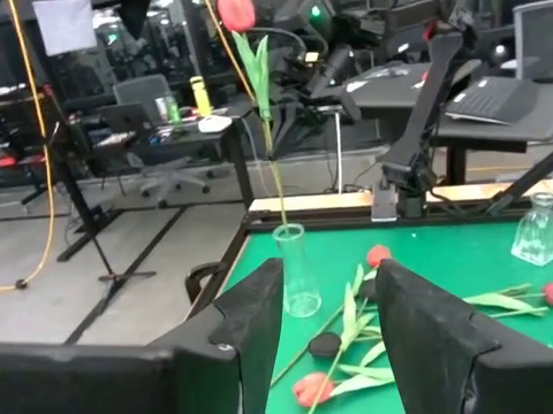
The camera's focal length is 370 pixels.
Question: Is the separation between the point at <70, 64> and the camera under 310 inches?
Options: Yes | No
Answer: Yes

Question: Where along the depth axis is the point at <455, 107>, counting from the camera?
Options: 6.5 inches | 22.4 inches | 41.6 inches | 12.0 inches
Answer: 41.6 inches

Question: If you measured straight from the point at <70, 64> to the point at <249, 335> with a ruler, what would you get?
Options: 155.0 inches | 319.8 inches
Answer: 155.0 inches

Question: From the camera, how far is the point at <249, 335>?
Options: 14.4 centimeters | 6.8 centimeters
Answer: 6.8 centimeters

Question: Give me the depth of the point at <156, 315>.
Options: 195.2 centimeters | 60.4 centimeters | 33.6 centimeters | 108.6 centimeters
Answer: 195.2 centimeters

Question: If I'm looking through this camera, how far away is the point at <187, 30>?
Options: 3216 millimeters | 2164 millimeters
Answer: 3216 millimeters

